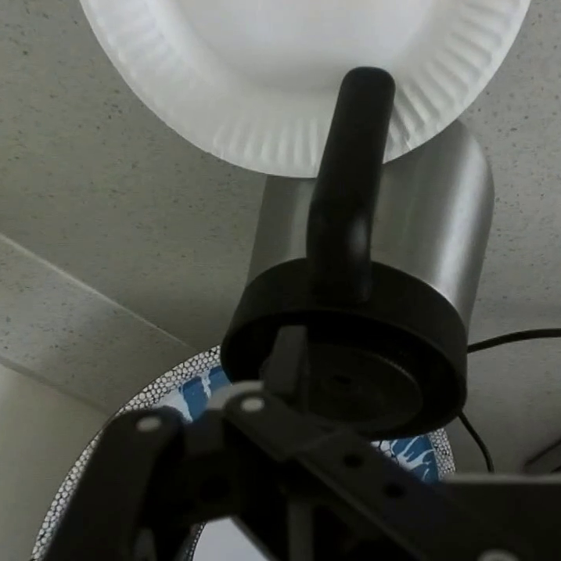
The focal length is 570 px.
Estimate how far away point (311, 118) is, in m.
0.311
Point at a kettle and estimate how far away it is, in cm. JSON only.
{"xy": [336, 260], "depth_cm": 24.6}
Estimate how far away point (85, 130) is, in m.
0.435
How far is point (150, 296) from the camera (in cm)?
57.8
